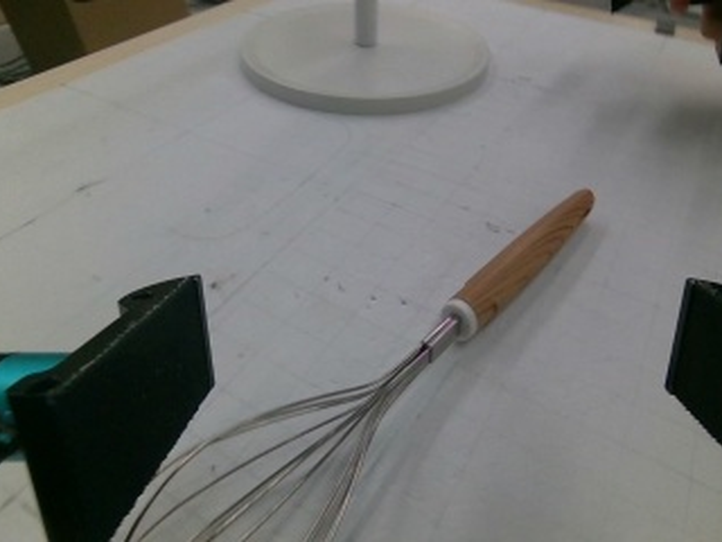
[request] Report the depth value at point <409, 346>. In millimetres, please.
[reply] 210 mm.
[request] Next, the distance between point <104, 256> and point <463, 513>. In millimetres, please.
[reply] 204 mm.
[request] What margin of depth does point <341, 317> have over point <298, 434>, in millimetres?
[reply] 40 mm.
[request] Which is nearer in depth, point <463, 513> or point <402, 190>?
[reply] Point <463, 513>.
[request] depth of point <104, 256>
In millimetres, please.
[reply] 250 mm.
